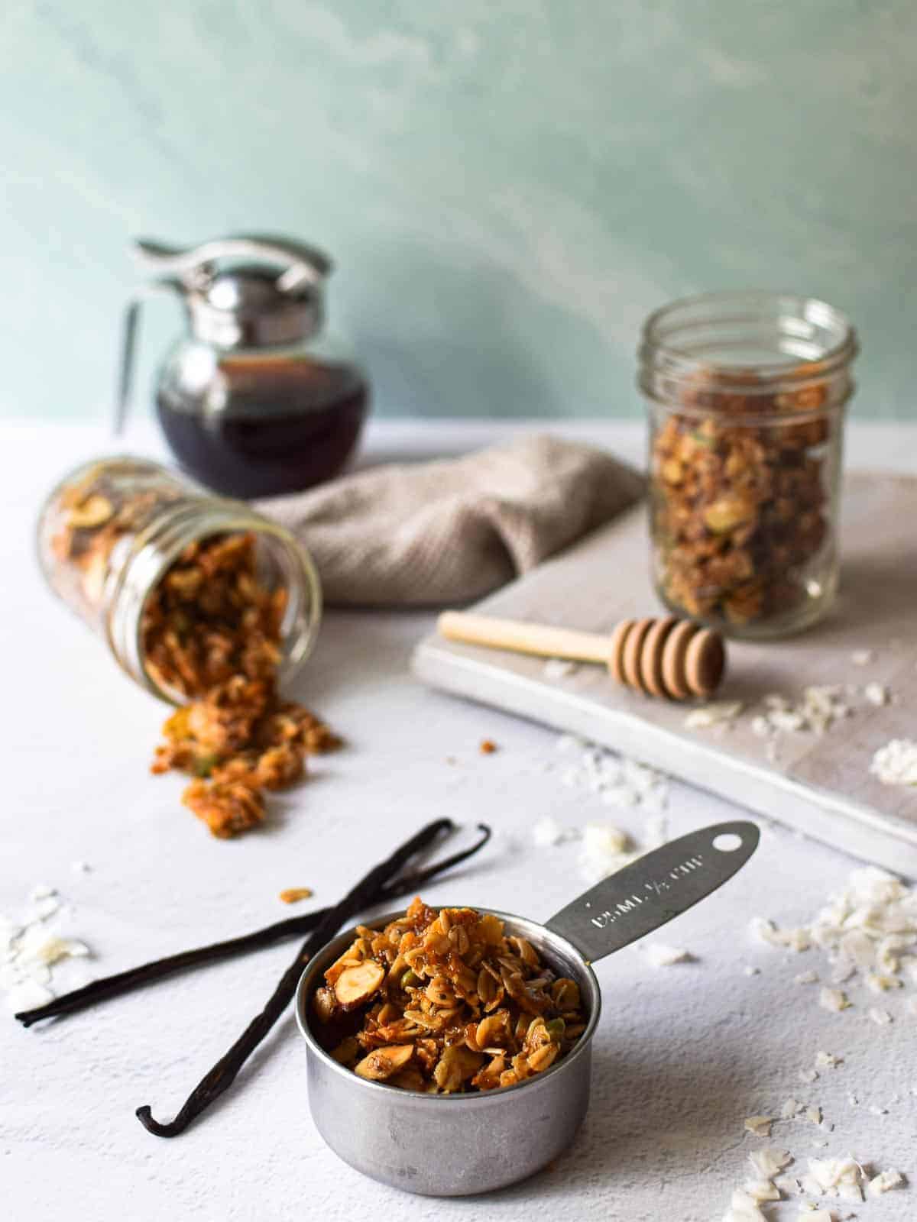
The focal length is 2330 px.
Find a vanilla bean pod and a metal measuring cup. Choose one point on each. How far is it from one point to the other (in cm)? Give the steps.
Vanilla bean pod: pixel (223, 948), depth ≈ 73.2 cm
Metal measuring cup: pixel (531, 1104), depth ≈ 63.8 cm
Gap in the image plane ≈ 9.8 cm
Depth gap = 73.2 - 63.8 = 9.4 cm
Total distance = √(gap in the image plane² + depth gap²) = √(9.8² + 9.4²) = 13.6 cm
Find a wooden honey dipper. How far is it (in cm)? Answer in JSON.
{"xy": [620, 651], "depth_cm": 82.8}
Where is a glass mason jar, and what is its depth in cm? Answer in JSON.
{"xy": [746, 456], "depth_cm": 83.3}
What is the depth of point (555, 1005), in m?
0.664
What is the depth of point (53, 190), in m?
1.083
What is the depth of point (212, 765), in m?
0.827
